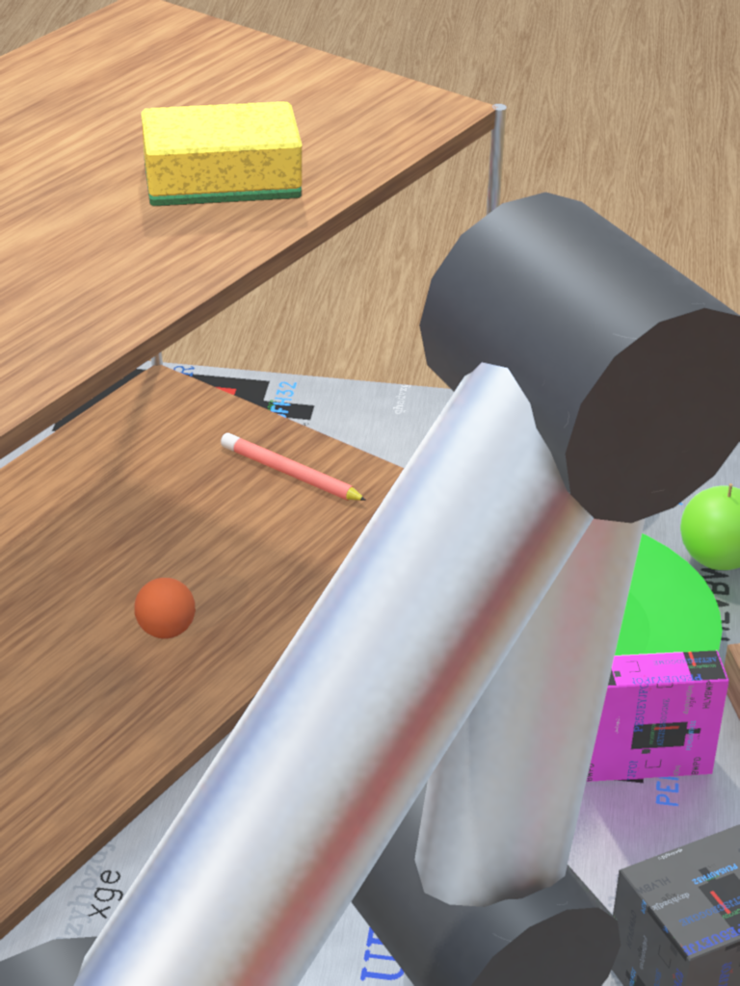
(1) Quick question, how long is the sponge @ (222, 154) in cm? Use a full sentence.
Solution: Along its longest axis, the sponge @ (222, 154) measures 8.7 cm.
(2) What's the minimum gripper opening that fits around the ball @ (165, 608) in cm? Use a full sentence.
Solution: For the ball @ (165, 608), the width is 3.9 cm.
